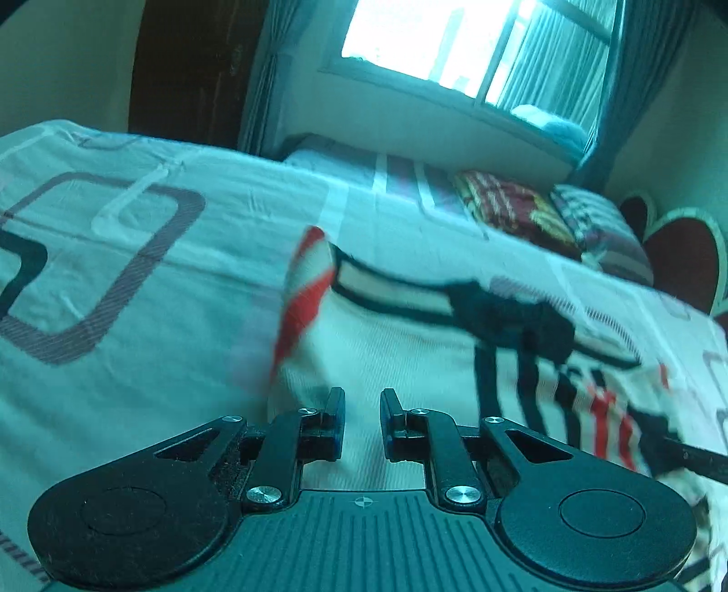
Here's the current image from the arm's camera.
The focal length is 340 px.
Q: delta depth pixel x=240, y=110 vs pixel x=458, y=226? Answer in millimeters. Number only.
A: 1063
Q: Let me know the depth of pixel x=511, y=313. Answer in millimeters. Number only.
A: 301
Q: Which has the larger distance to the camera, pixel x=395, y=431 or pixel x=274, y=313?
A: pixel x=274, y=313
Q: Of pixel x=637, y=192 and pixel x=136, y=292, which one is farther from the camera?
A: pixel x=637, y=192
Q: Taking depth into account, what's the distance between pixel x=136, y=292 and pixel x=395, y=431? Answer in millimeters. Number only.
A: 209
